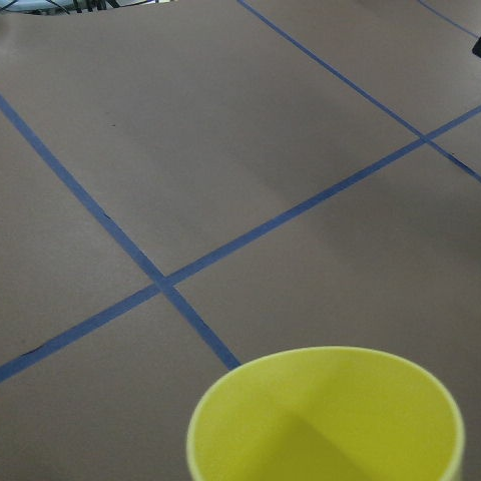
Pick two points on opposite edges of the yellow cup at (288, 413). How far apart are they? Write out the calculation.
Actual size ~ 7.7 cm
Edges: (193, 413), (459, 413)
Apparent size = 459 - 193 = 266 px
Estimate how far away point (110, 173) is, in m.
0.423
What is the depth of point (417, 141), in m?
0.589
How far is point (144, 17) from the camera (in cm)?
61.9
